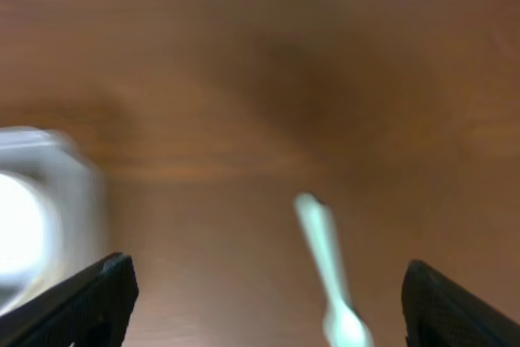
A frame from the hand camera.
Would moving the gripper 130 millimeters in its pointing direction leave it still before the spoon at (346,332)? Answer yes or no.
yes
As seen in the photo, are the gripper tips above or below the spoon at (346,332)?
above
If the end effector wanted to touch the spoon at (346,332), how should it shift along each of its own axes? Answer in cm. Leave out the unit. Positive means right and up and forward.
(7.5, -21.2, 15.8)
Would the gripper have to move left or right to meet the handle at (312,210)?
right
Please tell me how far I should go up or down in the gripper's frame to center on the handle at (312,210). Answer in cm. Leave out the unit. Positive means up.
-12.5
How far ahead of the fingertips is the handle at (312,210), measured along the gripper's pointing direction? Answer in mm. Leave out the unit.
226
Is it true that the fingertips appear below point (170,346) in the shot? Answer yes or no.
no
